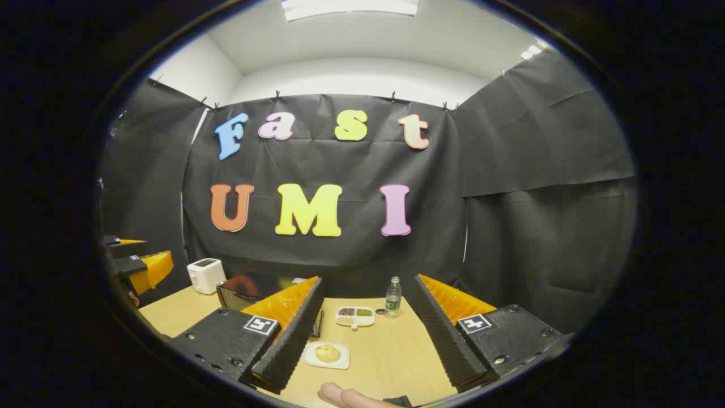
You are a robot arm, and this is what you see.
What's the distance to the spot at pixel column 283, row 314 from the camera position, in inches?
3.3 in
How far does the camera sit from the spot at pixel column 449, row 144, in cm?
106.1 cm
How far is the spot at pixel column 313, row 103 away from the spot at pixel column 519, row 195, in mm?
1370 mm
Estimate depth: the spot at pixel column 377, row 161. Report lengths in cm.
103.4 cm
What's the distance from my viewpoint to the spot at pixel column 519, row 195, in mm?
580 mm
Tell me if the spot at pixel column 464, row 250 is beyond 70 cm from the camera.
Yes
